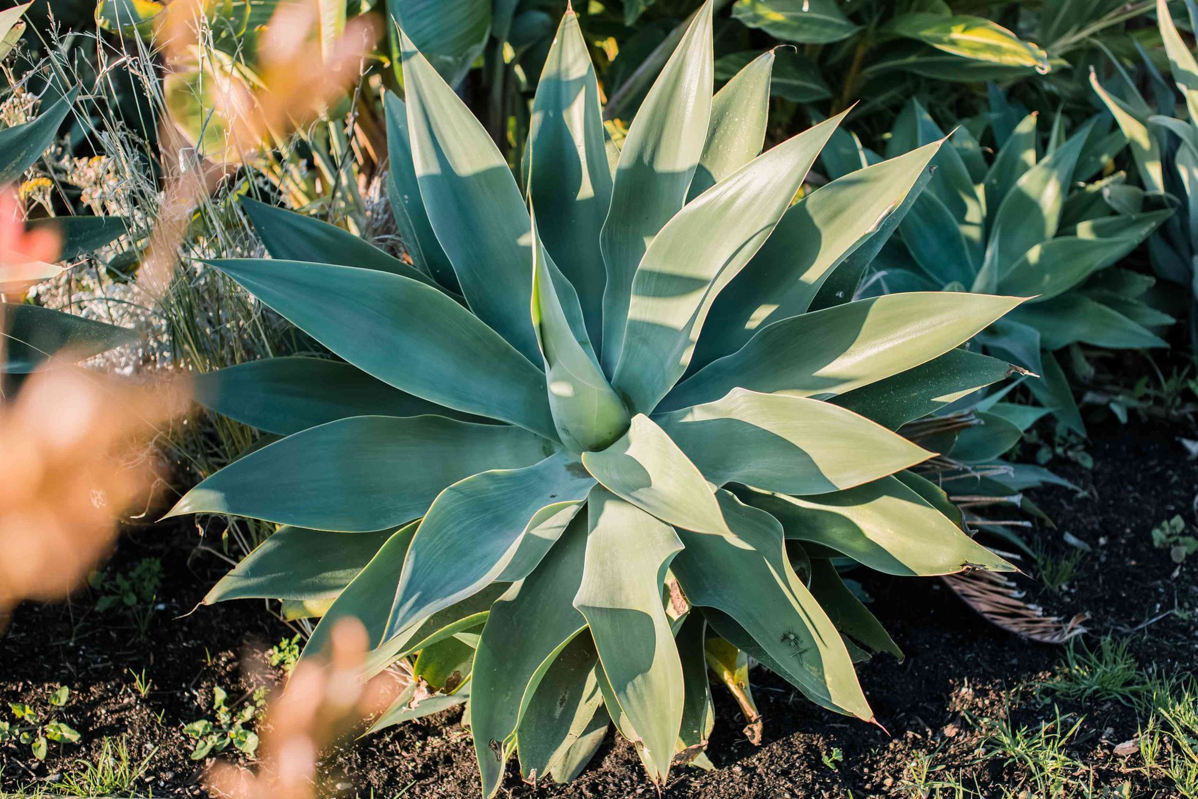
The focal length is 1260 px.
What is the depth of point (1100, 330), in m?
2.08
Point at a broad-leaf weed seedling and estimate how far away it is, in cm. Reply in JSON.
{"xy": [228, 725], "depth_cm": 159.9}
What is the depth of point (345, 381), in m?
1.50
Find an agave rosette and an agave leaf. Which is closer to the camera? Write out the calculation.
Agave rosette: at (1023, 242), depth ≈ 211.1 cm
Agave leaf: at (359, 470), depth ≈ 139.0 cm
Comparison: 139.0 < 211.1
Answer: agave leaf
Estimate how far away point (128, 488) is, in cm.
174.0
